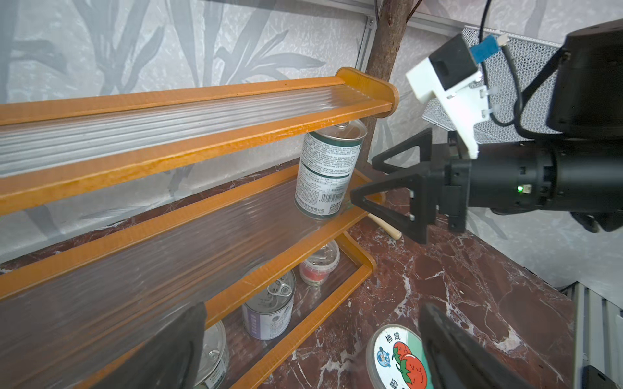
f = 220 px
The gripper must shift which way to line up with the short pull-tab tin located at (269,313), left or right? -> left
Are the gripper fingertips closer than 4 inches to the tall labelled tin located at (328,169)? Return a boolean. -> false
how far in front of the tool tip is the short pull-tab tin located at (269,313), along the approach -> about 4.5 inches
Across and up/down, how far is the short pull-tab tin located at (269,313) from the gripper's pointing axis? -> left 1.9 inches, down 6.1 inches
